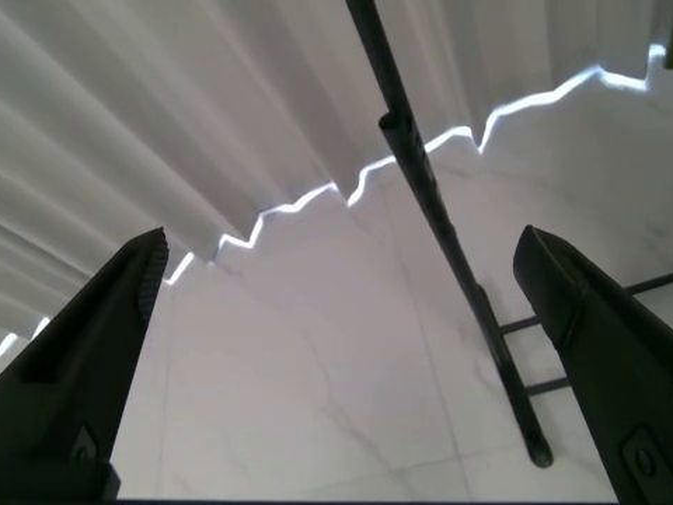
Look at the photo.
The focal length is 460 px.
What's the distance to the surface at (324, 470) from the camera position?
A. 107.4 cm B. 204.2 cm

A

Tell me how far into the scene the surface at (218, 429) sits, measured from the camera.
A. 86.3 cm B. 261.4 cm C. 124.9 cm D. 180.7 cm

C

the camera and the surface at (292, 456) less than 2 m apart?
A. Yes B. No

A

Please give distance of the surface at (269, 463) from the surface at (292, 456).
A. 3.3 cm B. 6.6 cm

B

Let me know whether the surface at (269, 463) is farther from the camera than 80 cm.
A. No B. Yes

B

